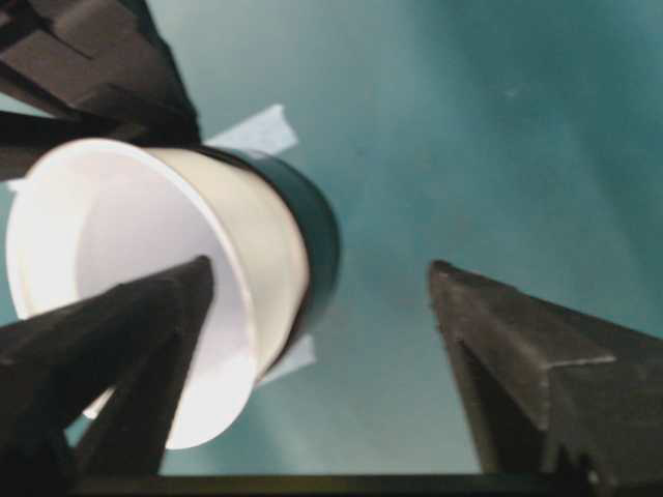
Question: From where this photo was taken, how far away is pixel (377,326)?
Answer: 29.2 centimetres.

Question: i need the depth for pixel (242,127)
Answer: 29.1 centimetres.

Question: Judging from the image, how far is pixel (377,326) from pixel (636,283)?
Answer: 10.8 centimetres.

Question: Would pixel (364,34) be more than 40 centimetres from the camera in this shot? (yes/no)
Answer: No.

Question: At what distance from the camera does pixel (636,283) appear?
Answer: 27.4 centimetres.

